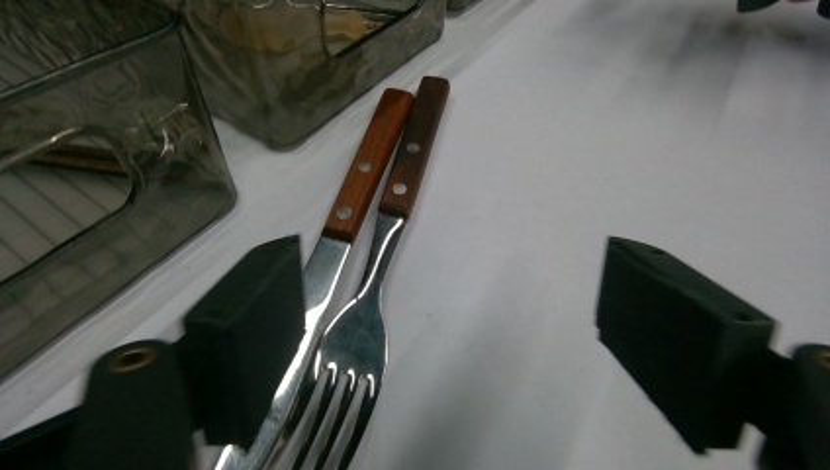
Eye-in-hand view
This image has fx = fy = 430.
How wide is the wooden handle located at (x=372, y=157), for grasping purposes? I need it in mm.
14 mm.
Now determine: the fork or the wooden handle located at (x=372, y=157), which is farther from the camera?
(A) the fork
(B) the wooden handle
(B) the wooden handle
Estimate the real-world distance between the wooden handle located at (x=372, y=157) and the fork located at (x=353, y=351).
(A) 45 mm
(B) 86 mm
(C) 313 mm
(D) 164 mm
(B) 86 mm
